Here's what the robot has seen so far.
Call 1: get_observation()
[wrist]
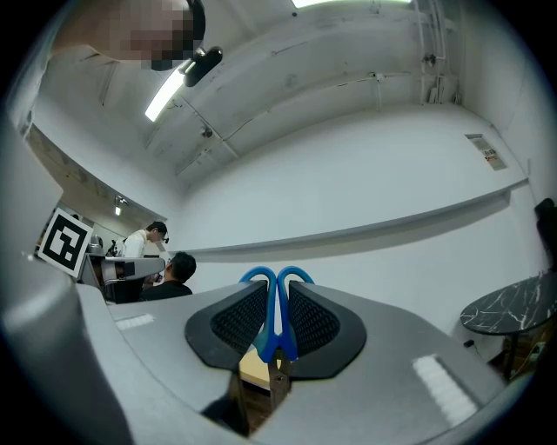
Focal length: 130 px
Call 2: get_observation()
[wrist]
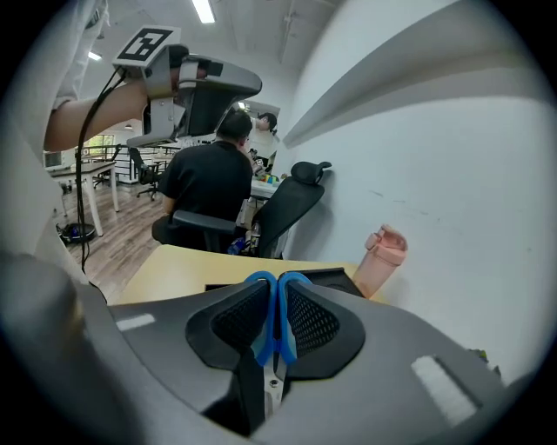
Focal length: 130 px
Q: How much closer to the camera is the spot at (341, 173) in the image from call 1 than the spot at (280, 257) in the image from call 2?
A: 20.8cm
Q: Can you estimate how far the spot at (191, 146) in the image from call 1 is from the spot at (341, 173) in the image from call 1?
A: 251.4cm
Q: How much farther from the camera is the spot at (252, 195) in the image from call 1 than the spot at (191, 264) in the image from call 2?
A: 117.9cm
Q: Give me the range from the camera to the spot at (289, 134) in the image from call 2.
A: 167.2cm
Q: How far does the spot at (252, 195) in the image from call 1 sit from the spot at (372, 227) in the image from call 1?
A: 117.2cm
